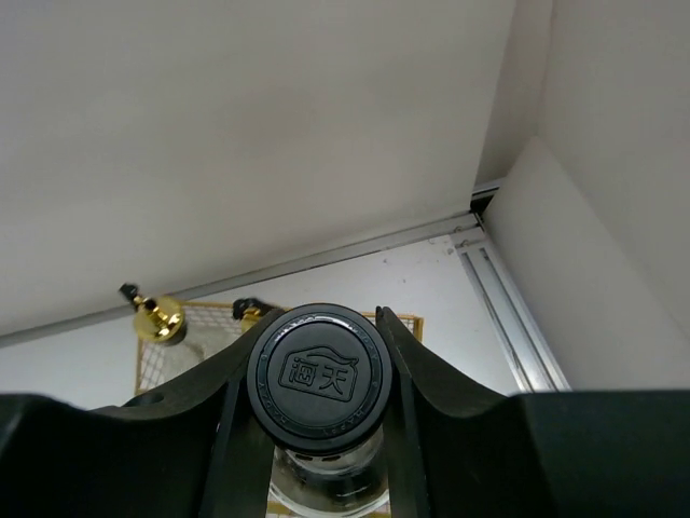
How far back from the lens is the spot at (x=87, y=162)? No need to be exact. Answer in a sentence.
Looking through the camera, the spot at (x=87, y=162) is about 46 cm away.
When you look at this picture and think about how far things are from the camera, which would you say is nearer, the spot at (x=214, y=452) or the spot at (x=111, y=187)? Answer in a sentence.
Comparing how far the spot at (x=214, y=452) and the spot at (x=111, y=187) are from the camera, the nearer is the spot at (x=214, y=452).
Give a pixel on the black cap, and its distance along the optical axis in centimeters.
(x=316, y=376), 10 cm
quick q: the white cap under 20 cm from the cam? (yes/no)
I don't see a white cap.
